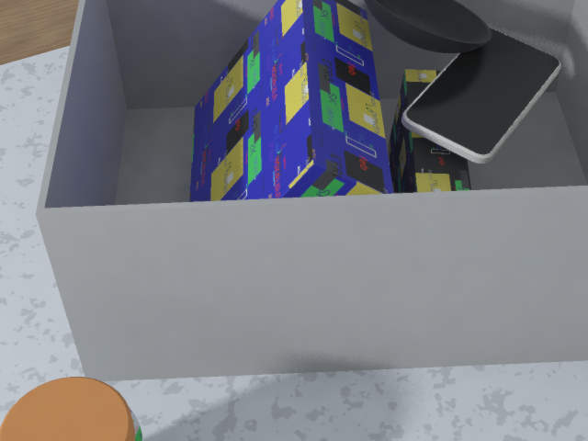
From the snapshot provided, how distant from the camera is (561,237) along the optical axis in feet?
1.989

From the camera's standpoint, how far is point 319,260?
614 mm

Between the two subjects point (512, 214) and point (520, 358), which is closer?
point (512, 214)

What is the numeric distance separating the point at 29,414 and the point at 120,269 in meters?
0.106

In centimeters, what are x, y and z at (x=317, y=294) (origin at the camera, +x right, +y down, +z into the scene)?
(1.5, 4.8, 63.7)

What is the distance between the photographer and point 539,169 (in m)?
0.833

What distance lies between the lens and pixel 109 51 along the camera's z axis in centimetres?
82.3

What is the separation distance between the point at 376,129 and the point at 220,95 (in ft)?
0.573

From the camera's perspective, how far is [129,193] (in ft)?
2.707

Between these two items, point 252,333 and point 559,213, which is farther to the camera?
point 252,333

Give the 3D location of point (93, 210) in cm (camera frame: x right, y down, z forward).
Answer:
(-11.7, -0.6, 57.6)

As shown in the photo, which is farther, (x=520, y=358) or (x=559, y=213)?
(x=520, y=358)

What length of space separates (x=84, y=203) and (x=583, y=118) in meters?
0.415

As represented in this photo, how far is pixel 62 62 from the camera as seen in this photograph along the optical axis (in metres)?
0.957

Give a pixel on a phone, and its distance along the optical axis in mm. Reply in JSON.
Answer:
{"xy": [481, 96], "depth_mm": 715}

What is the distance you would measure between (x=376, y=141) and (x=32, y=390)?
0.272 m

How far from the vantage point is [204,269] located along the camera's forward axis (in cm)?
61.6

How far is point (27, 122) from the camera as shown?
896 mm
